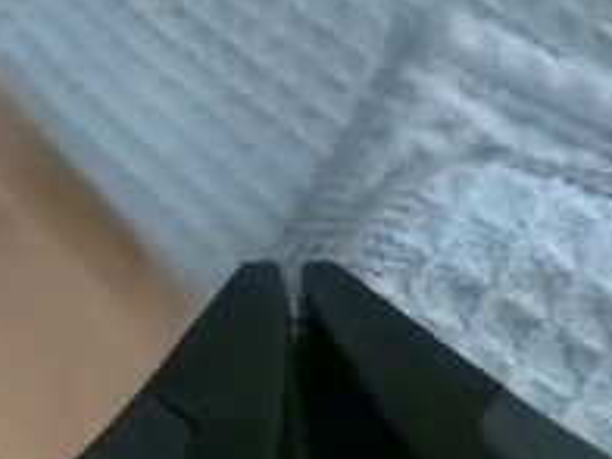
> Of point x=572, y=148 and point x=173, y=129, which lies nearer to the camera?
Point x=572, y=148, I think.
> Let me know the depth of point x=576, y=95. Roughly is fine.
Close to 17cm.
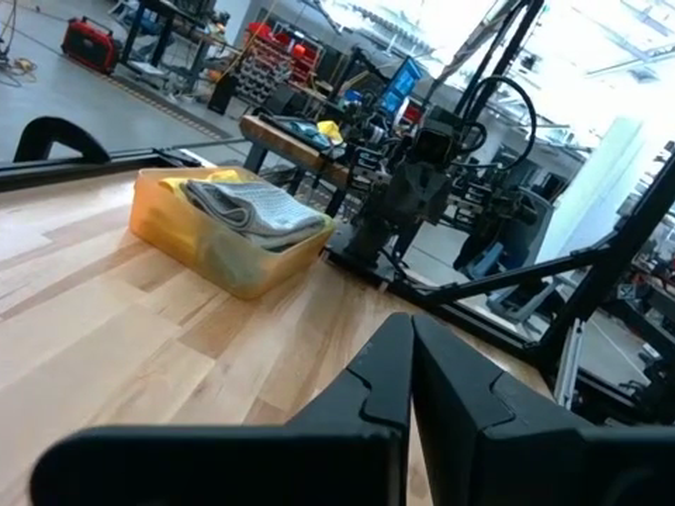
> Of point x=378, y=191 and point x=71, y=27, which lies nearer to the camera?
Point x=378, y=191, I think.
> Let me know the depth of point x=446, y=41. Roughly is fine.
Close to 456cm.
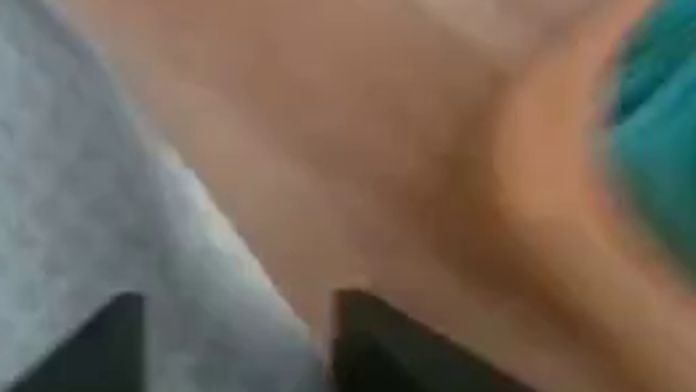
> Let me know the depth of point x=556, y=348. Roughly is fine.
Close to 16cm.
